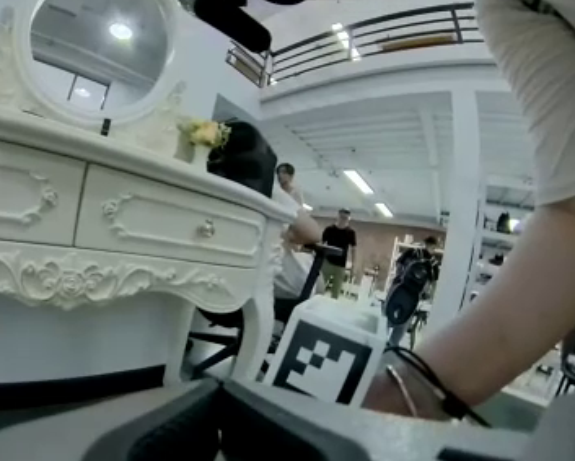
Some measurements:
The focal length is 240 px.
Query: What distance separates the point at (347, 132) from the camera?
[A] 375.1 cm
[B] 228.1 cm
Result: A
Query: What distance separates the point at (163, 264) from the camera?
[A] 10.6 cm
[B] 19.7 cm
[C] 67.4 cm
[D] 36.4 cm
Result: D
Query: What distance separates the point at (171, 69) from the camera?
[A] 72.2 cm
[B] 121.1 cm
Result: A
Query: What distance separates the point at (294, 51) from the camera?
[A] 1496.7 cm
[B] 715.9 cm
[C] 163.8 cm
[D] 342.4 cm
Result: D
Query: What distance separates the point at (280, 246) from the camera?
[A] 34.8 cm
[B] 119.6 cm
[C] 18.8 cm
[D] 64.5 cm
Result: D
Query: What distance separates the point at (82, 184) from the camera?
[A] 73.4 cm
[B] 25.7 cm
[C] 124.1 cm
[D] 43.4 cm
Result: B
